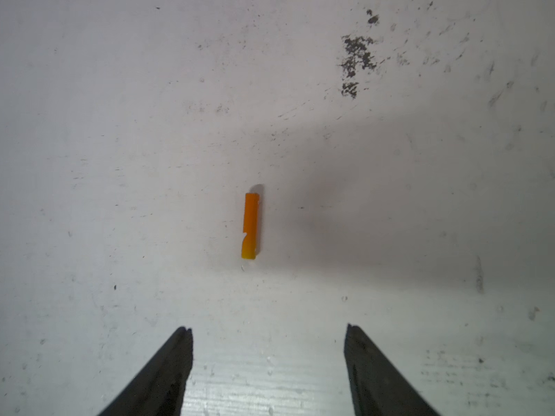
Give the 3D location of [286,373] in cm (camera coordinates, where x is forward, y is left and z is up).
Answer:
(15.7, -0.6, -10.3)

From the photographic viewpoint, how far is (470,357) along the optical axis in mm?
148

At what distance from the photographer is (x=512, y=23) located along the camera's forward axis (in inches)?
6.60

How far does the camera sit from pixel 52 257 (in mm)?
184

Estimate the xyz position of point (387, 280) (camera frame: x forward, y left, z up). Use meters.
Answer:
(0.157, -0.072, -0.045)

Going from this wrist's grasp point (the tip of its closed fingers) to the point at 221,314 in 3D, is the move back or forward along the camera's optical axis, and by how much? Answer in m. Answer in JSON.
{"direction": "forward", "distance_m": 0.070}

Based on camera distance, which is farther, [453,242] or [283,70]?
[283,70]

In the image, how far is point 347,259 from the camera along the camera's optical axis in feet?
0.529

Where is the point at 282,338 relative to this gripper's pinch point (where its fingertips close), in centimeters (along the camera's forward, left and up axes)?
(6.5, -0.8, -3.4)

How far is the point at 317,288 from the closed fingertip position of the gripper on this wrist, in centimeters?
7.3

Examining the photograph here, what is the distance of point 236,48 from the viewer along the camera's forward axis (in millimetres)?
188

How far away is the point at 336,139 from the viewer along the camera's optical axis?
0.171 metres

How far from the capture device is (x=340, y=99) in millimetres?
174

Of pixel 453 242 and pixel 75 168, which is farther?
pixel 75 168

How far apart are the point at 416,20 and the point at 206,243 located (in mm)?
219

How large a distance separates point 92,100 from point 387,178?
0.249 meters

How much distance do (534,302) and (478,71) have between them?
14.5 centimetres

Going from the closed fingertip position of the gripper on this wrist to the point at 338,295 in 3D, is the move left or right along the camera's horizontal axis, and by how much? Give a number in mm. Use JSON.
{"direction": "right", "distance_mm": 45}

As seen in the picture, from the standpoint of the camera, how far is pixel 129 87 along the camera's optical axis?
194 millimetres

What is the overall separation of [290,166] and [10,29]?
30.3 centimetres

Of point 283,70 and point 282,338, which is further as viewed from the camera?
point 283,70

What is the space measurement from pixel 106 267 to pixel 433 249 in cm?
23.6

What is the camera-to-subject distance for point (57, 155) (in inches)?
7.63

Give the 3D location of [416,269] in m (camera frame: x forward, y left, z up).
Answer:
(0.156, -0.090, -0.037)

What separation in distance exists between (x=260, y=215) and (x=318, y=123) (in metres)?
0.076
